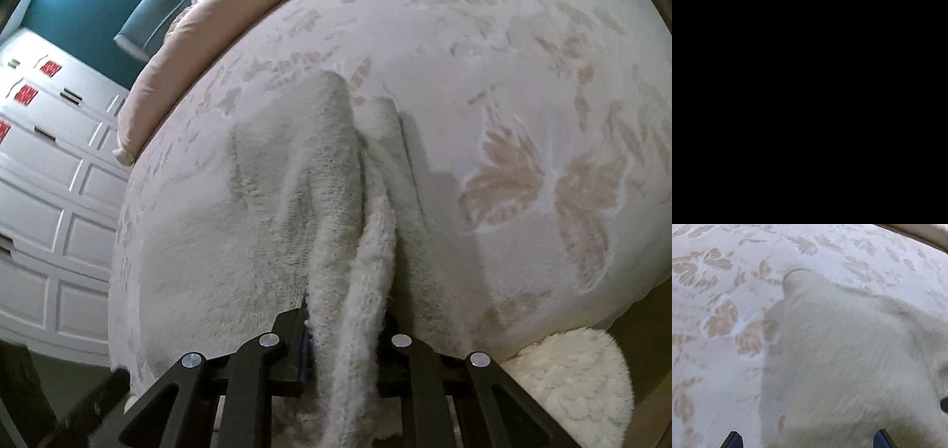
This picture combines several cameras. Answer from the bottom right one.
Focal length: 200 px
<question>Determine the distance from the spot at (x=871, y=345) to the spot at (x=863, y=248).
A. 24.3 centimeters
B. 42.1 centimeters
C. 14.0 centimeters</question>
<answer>B</answer>
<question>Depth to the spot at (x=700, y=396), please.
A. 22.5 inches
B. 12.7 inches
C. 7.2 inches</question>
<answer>C</answer>
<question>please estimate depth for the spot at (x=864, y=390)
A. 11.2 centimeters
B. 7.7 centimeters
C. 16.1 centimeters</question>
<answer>C</answer>
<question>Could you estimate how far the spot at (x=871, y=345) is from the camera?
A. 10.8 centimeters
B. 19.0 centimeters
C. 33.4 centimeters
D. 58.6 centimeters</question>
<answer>B</answer>
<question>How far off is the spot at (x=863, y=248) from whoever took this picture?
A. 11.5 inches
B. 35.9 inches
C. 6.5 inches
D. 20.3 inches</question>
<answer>D</answer>
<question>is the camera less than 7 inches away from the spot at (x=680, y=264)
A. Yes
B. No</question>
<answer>B</answer>
